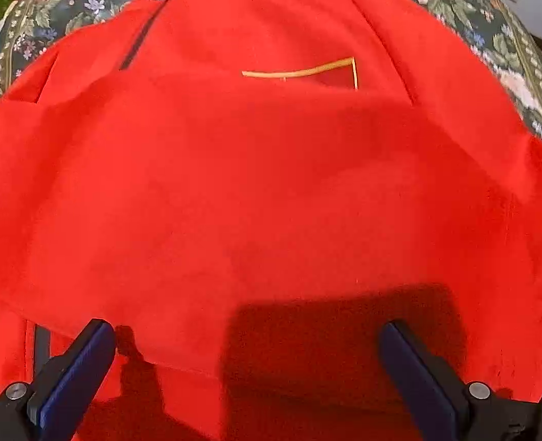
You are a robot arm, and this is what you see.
**Nearer to camera: the large red garment at [255, 184], or the surface at [418, 33]?**
the large red garment at [255, 184]

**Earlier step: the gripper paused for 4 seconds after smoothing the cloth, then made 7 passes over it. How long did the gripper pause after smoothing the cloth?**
4 seconds

**How far is the surface at [354, 305] from me, looking through this camera?**
0.105 m

**So how far away from us is the surface at [255, 59] in this picture?**
0.144 m

**Tell me the distance from the viewpoint to the surface at [296, 227].**
0.117 m

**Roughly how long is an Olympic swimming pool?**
50 metres

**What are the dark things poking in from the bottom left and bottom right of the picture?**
They are the two fingers of a gripper.

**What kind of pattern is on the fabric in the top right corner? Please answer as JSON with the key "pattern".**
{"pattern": "floral"}

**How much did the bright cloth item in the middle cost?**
Can't tell from the photo.

